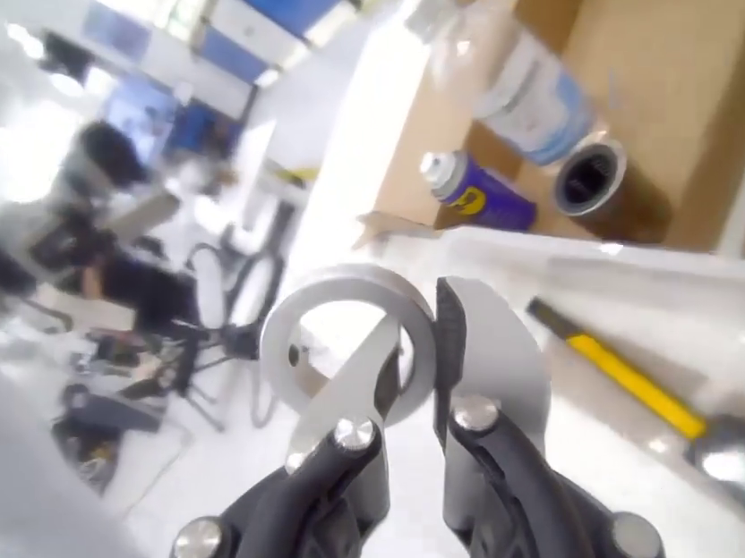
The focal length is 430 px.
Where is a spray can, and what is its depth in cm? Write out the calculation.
Pixel: (462, 185)
Opposite edges: (462, 214), (491, 170)
Size in the image = sqrt((491 - 462)**2 + (214 - 170)**2) = 53 px
Physical size ~ 4.1 cm
Depth = focal length * physical size / size in the image = 430 * 4.1 / 53 = 33.3 cm
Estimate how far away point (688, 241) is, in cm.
24.3
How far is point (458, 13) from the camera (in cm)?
27.0
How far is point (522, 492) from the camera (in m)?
0.07
